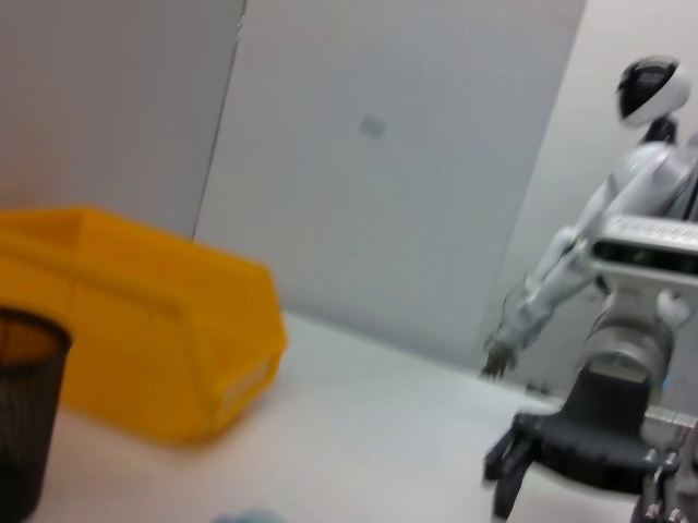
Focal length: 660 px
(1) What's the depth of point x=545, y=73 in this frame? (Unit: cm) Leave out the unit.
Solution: 78.1
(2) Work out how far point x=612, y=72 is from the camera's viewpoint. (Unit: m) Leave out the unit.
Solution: 2.258
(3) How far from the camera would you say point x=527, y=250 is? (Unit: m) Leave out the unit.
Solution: 2.411
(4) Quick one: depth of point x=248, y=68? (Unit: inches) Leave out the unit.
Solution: 33.7
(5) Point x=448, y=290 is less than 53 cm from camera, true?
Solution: no
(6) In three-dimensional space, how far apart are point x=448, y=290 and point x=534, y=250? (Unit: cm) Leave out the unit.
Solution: 166.5
